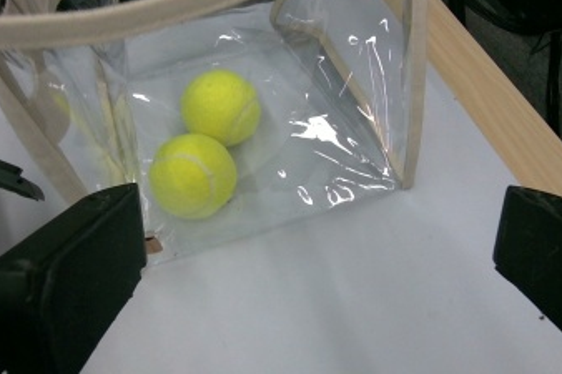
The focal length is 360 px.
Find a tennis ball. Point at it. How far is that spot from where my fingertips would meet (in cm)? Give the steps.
Where the fingertips would meet: pixel (317, 195), depth ≈ 11.2 cm
Tennis ball: pixel (192, 168), depth ≈ 26.0 cm
Ahead = object depth - fingertip depth = 26.0 - 11.2 = 14.8 cm
Right of the fingertips ≈ -7.8 cm
Down from the fingertips ≈ -1.0 cm
Distance = sqrt(ahead^2 + right^2 + down^2) = sqrt(14.8^2 + (-7.8)^2 + (-1.0)^2) = 16.8 cm
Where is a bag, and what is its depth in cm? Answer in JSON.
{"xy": [253, 20], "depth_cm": 39.4}
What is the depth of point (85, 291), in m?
0.064
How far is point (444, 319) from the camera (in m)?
0.279
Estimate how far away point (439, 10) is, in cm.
48.3
